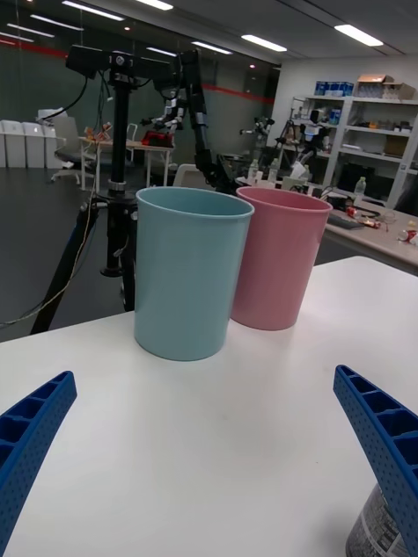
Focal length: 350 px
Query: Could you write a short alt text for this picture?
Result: A light blue bin and a pink bin stand side by side on a white table, seen between two blue gripper fingers.
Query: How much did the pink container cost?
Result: I can't tell its price from the photo.
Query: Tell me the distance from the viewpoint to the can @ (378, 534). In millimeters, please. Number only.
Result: 258
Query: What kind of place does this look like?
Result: A robotics lab or workshop
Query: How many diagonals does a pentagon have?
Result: A pentagon has five diagonals.
